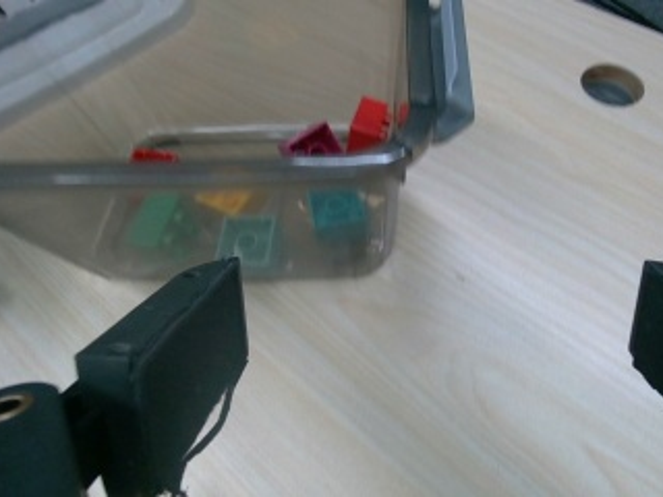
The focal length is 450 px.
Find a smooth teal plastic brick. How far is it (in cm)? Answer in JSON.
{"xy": [338, 208], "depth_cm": 19.4}
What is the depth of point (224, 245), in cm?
23.0
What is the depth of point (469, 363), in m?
0.256
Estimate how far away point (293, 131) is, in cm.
34.0
